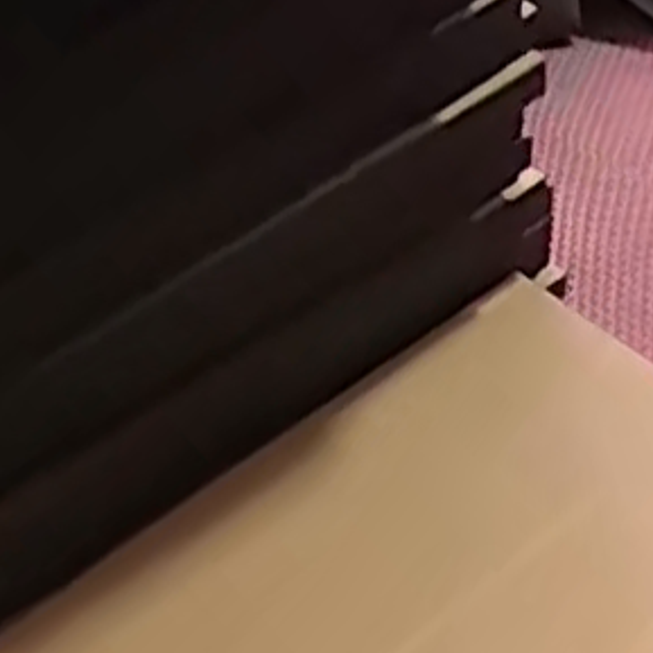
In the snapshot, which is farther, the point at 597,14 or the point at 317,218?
the point at 597,14

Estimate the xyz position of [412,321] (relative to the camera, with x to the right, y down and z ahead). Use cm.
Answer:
(2.6, -0.1, 41.9)

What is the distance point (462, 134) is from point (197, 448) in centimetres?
11.3

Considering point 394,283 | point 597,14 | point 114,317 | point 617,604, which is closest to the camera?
point 114,317

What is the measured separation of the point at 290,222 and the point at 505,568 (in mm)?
111

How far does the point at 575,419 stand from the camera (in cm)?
40.0

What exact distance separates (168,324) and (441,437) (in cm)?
10.0

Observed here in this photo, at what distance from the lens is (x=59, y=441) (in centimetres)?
34.0

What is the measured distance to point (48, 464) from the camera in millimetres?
345

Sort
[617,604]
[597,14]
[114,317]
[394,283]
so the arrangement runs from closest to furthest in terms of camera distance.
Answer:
[114,317]
[617,604]
[394,283]
[597,14]

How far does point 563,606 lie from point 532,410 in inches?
2.62

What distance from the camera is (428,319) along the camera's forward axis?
16.65 inches

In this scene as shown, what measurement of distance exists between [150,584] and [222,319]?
0.077 m

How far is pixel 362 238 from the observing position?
37.4 cm

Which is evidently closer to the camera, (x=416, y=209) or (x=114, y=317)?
(x=114, y=317)

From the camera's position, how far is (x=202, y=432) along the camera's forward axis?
0.379 m

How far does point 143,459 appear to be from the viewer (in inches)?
14.47

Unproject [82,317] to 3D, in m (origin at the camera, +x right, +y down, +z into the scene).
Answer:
(-0.056, -0.002, 0.317)

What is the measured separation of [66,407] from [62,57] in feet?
0.322

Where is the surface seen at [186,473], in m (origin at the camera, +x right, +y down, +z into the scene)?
(-0.040, 0.042, 0.386)

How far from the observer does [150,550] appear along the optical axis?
15.01 inches

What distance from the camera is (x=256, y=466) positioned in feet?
1.307
